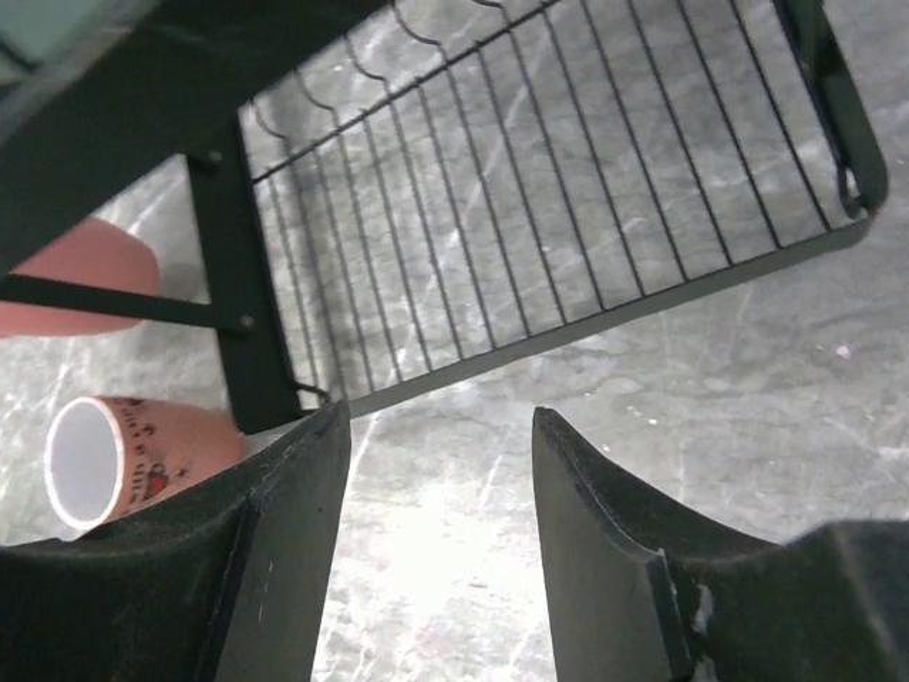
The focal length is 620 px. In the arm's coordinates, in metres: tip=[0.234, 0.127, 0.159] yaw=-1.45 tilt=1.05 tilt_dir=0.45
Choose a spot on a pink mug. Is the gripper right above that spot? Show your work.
Pink mug: at (134, 449)
Where the gripper would land: (613, 406)
Error right in the picture ≈ -0.221 m
Error up in the picture ≈ -0.023 m
Picture right, in the arm's axes = (cos(yaw), sin(yaw)) = (cos(-1.45), sin(-1.45)) = (0.121, -0.993)
Picture up, in the arm's axes = (-sin(yaw), cos(yaw)) = (0.993, 0.121)
Move = error right · picture right + error up · picture up = -0.221 · (0.121, -0.993) + (-0.023) · (0.993, 0.121) = (-0.050, 0.217) m
Goal = tip + move = (0.234, 0.127) + (-0.050, 0.217) = (0.184, 0.344) m
Length of the move = √((-0.050)² + 0.217²) = 0.223 m
Lined up (within 0.02 m)? 0.223 ≥ 0.02, so no
